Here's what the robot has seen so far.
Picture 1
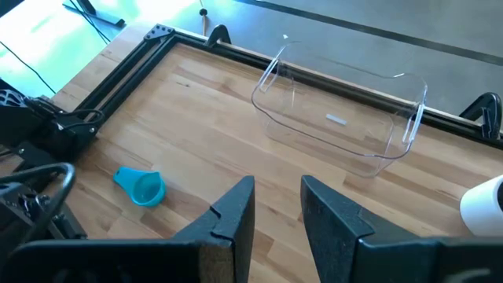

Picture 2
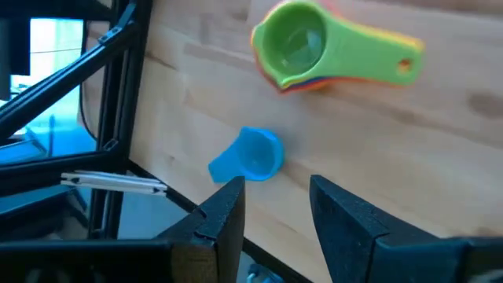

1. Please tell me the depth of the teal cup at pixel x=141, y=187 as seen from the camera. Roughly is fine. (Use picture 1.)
Estimated at 19 in.
